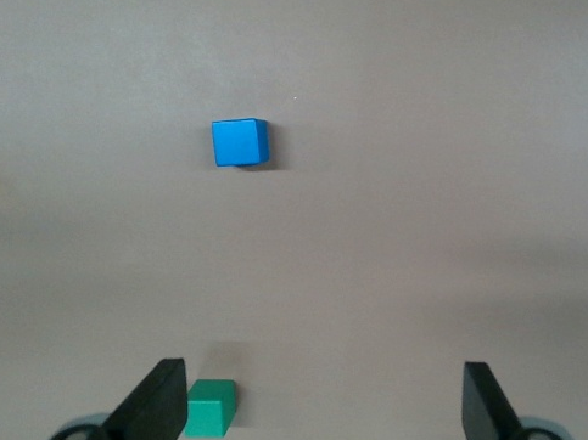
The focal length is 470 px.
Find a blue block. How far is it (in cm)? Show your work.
Pixel: (240, 140)
Edge pixels: (238, 119), (243, 166)
Size in pixels = √((243 − 238)² + (166 − 119)²) = 47 px
Physical size ≈ 5.0 cm
Depth = focal length × physical size ÷ size in pixels = 470 × 5.0 ÷ 47 = 50.0 cm
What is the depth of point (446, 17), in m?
0.531
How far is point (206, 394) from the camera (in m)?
0.572
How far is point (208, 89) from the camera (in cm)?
54.9
